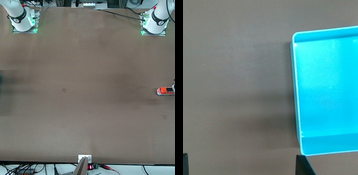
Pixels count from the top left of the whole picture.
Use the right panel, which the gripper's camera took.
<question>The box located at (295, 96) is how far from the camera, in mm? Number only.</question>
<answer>510</answer>
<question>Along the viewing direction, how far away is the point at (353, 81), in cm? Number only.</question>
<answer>57.4</answer>
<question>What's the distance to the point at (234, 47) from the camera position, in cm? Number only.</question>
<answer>54.7</answer>
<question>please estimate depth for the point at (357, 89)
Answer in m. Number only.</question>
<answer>0.576</answer>
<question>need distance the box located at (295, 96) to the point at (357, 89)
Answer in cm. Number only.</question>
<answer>20.6</answer>
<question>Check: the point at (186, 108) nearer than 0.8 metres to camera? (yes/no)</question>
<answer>Yes.</answer>
